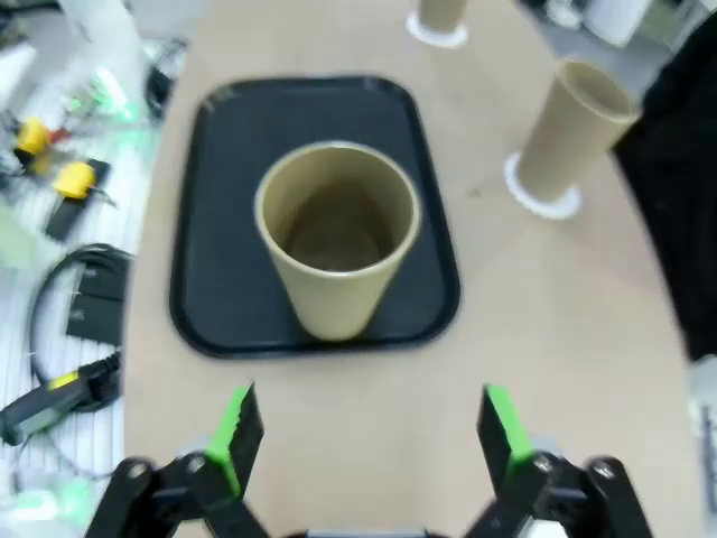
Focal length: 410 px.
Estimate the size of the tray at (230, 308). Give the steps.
Real span ~ 26.2 cm
Edge pixels: (178, 224), (441, 204)
Span in pixels = sqrt((441 - 178)**2 + (224 - 204)**2) = 264 px
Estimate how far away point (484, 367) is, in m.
0.351
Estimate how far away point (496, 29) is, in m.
0.573
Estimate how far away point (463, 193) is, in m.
0.424
